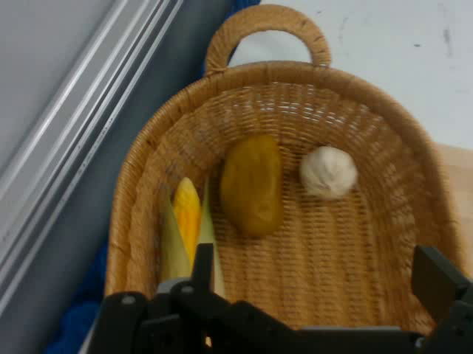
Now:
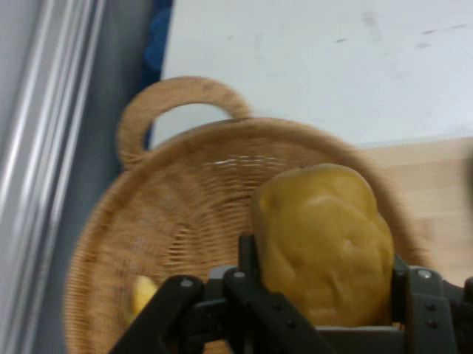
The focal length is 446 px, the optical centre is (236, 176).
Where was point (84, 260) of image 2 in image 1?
[147, 140]
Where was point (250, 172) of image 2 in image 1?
[306, 122]
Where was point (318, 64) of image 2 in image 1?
[391, 59]
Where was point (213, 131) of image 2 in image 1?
[291, 69]
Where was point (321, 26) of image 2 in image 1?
[404, 29]
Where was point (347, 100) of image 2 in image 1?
[409, 96]
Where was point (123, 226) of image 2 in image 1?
[182, 129]
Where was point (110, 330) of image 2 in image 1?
[144, 210]
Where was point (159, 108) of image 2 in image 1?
[257, 26]
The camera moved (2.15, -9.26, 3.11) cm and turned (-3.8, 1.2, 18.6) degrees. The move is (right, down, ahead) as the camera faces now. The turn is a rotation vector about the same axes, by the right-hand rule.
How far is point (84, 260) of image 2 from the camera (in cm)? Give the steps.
In image 1: (147, 140)
Lens distortion: small
Corrected for the turn = (147, 140) rotated by (3.8, -1.2, -18.6) degrees = (125, 143)
Disparity in y = 143 − 260 = -117 px
Pixels from centre = 143 − 176 = -33 px
Depth = (focal length × move down − pixels from centre × move ahead) / disparity = (446 × (-9.26) − (-33) × 3.11) / (-117) = (-4129.96 − (-102.63)) / (-117) = -4027.33 / (-117) = 34.4 cm
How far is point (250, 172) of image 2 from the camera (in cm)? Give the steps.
In image 1: (306, 122)
Lens distortion: small
Corrected for the turn = (306, 122) rotated by (3.8, -1.2, -18.6) degrees = (272, 74)
Disparity in y = 74 − 172 = -98 px
Pixels from centre = 74 − 176 = -102 px
Depth = (focal length × move down − pixels from centre × move ahead) / disparity = (446 × (-9.26) − (-102) × 3.11) / (-98) = (-4129.96 − (-317.22)) / (-98) = -3812.74 / (-98) = 38.9 cm
